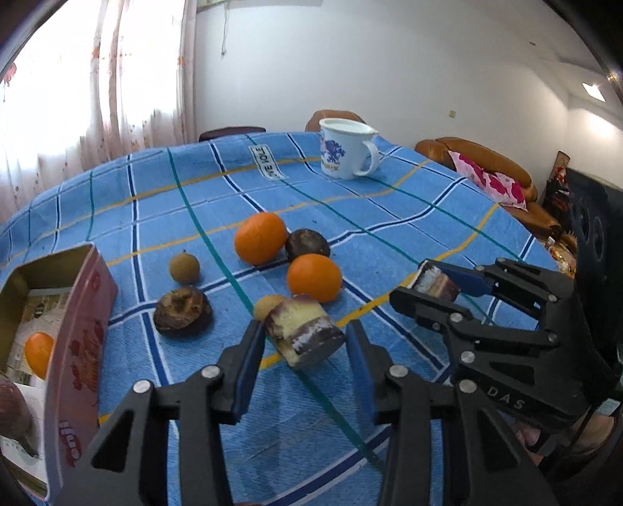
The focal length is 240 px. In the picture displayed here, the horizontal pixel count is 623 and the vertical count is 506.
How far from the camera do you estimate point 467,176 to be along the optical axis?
1698mm

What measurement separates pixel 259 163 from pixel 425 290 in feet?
1.143

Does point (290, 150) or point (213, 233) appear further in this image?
point (290, 150)

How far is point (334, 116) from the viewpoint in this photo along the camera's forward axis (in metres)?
1.238

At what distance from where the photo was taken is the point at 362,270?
0.203 metres

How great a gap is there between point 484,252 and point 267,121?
2.401 meters

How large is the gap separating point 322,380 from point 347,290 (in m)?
0.078

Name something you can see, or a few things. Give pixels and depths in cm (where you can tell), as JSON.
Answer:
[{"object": "small yellow fruit", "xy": [268, 305]}, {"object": "orange", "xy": [315, 277], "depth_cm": 16.2}]

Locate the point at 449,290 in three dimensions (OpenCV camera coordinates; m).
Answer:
(0.090, 0.015, 0.128)

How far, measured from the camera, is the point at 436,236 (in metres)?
0.269

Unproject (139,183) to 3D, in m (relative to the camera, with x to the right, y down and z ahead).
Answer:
(-0.261, -0.132, 0.294)

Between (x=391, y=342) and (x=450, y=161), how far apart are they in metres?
2.490

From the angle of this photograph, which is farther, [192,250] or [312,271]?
[192,250]

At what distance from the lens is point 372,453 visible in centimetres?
9.3

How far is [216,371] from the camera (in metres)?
0.076

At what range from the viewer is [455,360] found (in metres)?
0.084

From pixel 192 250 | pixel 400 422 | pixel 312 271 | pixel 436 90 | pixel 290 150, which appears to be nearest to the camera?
pixel 400 422

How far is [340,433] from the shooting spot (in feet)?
0.337
